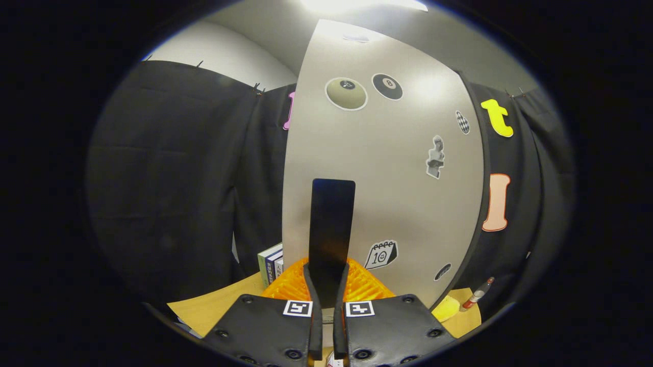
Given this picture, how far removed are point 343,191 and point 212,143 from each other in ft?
3.23

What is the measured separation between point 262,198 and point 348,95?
2.806 ft

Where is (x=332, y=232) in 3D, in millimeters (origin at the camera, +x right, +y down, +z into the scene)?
(1, 40, 132)

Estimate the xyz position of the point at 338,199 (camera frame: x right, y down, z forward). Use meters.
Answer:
(0.006, 0.008, 0.132)

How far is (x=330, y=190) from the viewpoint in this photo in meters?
0.13

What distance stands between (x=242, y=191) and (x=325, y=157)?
3.098 ft

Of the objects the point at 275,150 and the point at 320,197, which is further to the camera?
the point at 275,150

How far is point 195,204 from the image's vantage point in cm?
70.9

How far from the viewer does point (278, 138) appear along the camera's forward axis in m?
0.85

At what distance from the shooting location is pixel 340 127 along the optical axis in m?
0.15

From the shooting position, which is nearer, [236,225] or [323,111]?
[323,111]

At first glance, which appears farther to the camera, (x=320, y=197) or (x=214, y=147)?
(x=214, y=147)

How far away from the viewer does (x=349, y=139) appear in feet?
0.51

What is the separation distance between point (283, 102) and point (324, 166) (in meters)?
0.94

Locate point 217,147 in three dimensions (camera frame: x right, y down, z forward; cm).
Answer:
(-66.4, -29.0, 78.7)

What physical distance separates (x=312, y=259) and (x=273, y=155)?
0.84 meters

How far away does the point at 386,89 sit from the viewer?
0.16 metres

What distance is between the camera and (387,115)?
6.49 inches

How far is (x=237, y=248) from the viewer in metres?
0.94

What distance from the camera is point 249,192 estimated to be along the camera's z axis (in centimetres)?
91.1

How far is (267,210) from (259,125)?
23.22 inches
